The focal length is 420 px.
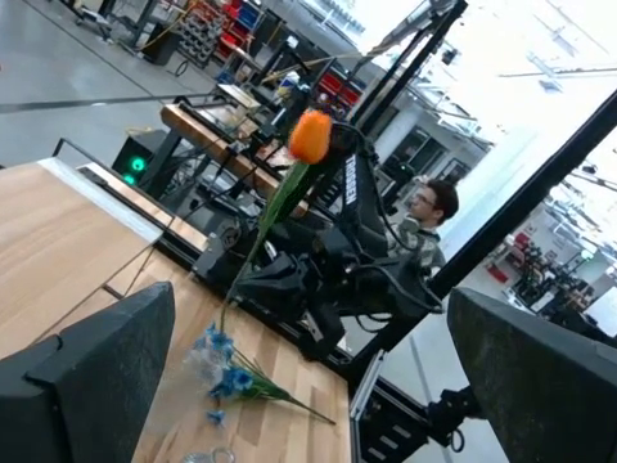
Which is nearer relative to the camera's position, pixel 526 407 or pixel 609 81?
pixel 526 407

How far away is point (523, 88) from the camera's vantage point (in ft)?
14.824

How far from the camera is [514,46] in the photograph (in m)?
4.464

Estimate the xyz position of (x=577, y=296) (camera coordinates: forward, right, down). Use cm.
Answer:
(462.3, 287.5, 69.7)

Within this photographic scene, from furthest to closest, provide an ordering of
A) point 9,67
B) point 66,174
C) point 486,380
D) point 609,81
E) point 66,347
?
point 609,81 → point 9,67 → point 66,174 → point 486,380 → point 66,347

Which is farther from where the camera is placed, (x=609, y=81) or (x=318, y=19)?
(x=318, y=19)

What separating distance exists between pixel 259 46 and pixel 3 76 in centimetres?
273.2

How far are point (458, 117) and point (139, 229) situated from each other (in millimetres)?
4751

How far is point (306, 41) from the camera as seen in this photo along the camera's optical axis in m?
4.857

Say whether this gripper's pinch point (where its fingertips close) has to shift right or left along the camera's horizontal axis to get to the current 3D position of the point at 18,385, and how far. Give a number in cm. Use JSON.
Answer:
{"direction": "left", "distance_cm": 4.3}

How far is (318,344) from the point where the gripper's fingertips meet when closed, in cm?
37.7

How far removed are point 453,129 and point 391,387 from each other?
4351 millimetres

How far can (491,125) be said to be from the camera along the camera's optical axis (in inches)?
183.24

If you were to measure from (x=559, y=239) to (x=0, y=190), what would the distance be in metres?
5.283

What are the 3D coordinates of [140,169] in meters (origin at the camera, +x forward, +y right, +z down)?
(2.166, -0.897, -0.333)

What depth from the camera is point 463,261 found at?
2.659 feet

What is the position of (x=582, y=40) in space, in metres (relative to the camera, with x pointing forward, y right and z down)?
(3.817, 2.409, -1.681)

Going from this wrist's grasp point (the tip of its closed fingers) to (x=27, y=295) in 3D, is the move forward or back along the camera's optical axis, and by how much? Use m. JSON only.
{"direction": "forward", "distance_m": 0.269}

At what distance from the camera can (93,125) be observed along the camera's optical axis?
10.515ft

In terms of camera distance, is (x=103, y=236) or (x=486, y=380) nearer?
(x=486, y=380)

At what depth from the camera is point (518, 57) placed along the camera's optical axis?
176.44 inches

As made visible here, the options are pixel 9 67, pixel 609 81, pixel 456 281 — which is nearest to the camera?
pixel 456 281

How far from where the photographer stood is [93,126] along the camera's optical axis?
318.5 cm

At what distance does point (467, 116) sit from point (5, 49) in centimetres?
451.1

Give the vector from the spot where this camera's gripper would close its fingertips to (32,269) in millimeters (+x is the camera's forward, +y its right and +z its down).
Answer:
(297, -286, 19)

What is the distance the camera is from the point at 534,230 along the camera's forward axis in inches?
190.91

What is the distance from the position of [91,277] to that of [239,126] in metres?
1.754
